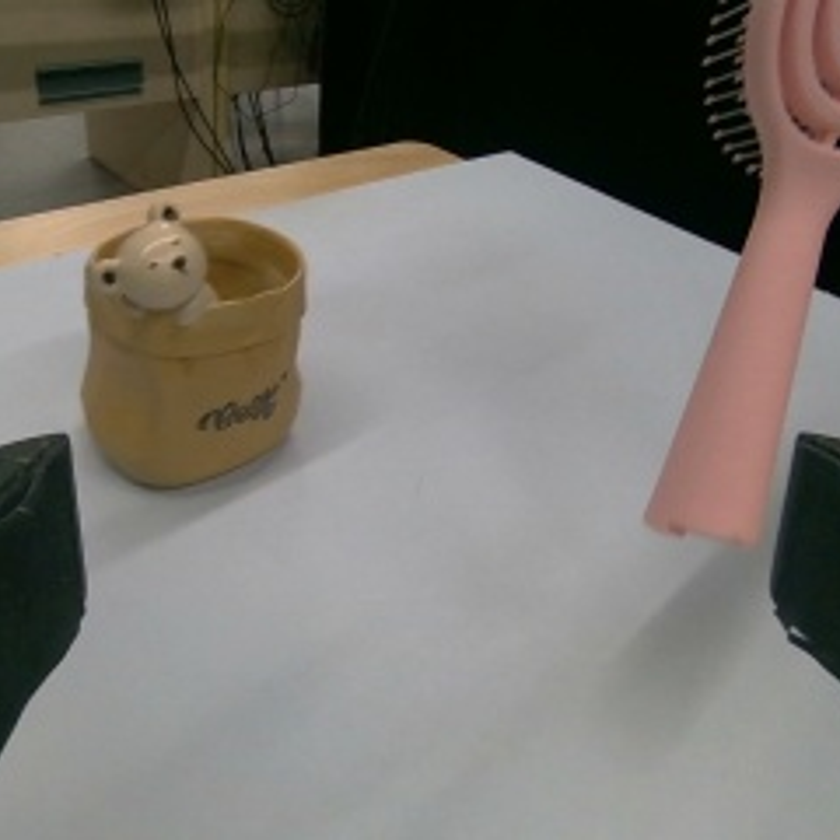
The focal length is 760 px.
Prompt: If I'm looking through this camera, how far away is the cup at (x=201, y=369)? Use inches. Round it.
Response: It's about 10in away.

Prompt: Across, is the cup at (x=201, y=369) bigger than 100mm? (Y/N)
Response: N

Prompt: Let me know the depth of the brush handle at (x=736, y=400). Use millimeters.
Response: About 204mm from the camera.

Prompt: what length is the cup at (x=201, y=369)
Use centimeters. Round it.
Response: Approximately 10cm.

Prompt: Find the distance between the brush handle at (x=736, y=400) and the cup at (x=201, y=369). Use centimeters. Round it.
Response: That's roughly 16cm.

